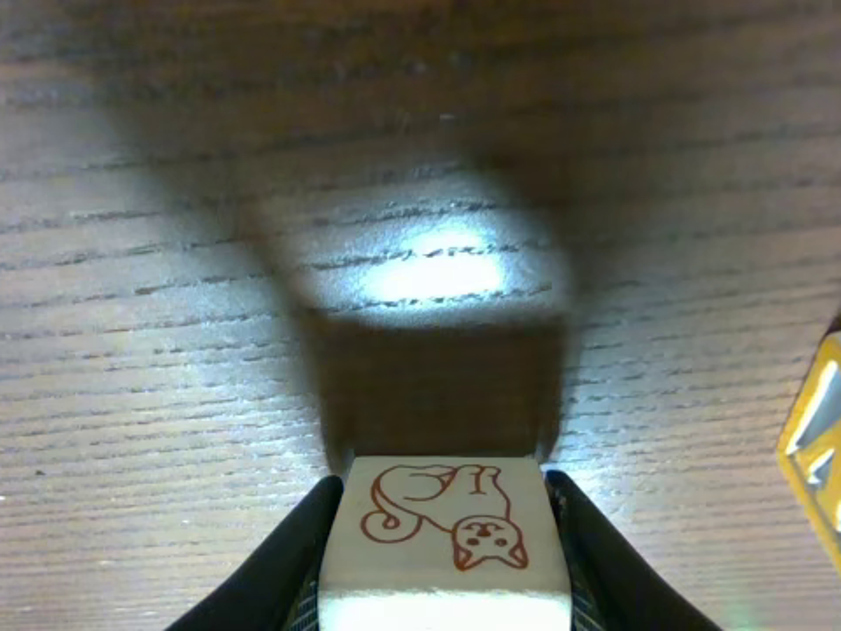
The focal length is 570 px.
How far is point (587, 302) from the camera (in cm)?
7.4
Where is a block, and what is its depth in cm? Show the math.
Pixel: (442, 554)
Edge pixels: (328, 544), (559, 544)
Span in the image = 559 − 328 = 231 px
Actual span ≈ 3.0 cm
Depth = focal length × actual span ÷ span in the image = 570 × 3.0 ÷ 231 = 7.4 cm
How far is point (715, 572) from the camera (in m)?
0.126
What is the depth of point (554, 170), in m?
0.062
